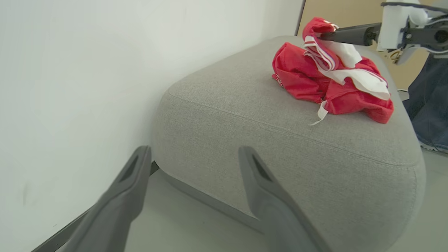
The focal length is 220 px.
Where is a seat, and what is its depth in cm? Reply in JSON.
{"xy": [316, 145], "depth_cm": 36.8}
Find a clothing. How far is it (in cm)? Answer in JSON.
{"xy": [303, 78], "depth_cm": 41.6}
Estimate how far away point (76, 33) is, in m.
0.39
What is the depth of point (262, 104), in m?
0.43
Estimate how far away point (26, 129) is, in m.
0.37
